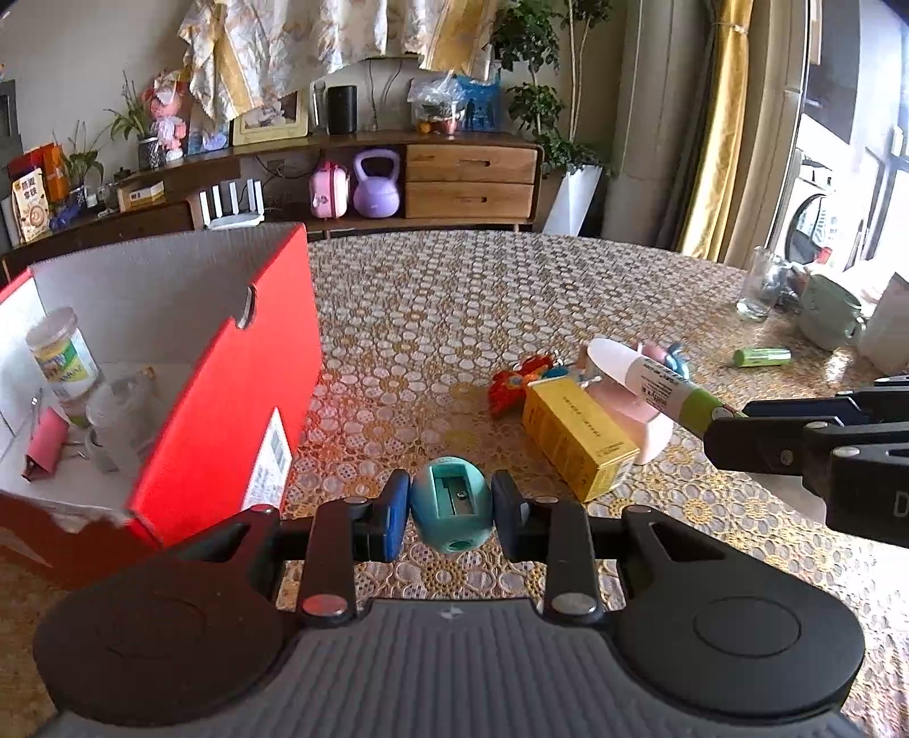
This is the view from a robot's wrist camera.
Prompt: Relative to the small toy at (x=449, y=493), which way is the red box at (x=165, y=303) in the photo: right or left?
Response: left

Prompt: Could you check if the yellow box at (x=575, y=434) is to the left or right of the red box at (x=165, y=303) in this image?
Response: right

Prompt: Is the measured width of the yellow box at (x=575, y=434) above 0.07 metres? Reply YES or NO.
Response: NO.

Prompt: When the yellow box at (x=575, y=434) is moved to the red box at (x=165, y=303), is the motion up or down in the image?
Response: up

